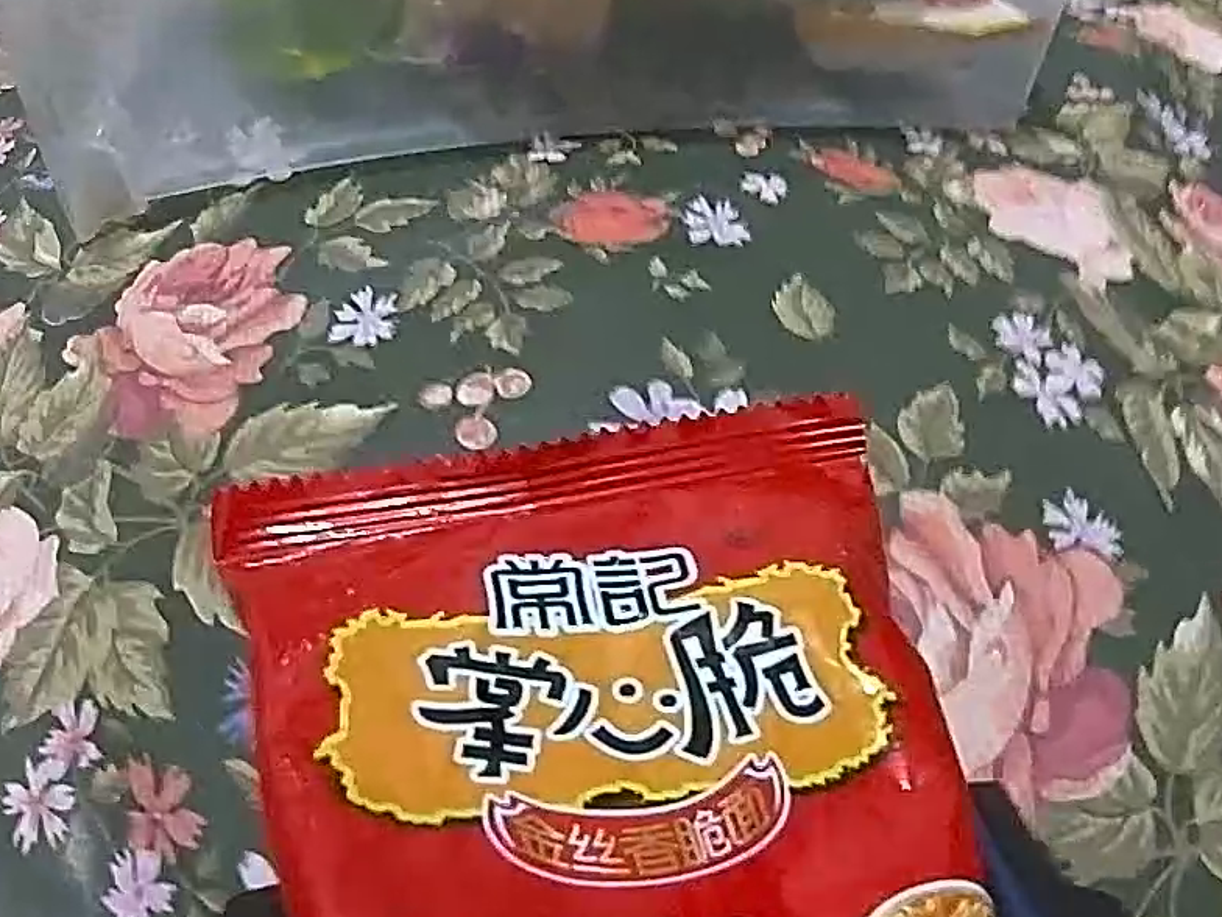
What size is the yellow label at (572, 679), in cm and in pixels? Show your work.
Physical size ~ 5.9 cm
Endpoints: (340, 702), (852, 653)
Apparent size = sqrt((852 - 340)**2 + (702 - 653)**2) = 514 px
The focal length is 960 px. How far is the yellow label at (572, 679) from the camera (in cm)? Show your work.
Depth = focal length * physical size / apparent size = 960 * 5.9 / 514 = 11.0 cm
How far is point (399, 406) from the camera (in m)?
0.160
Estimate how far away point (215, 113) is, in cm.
17.8
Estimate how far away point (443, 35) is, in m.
0.179
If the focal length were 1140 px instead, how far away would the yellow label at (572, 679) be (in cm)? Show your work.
Depth = focal length * physical size / apparent size = 1140 * 5.9 / 514 = 13.1 cm
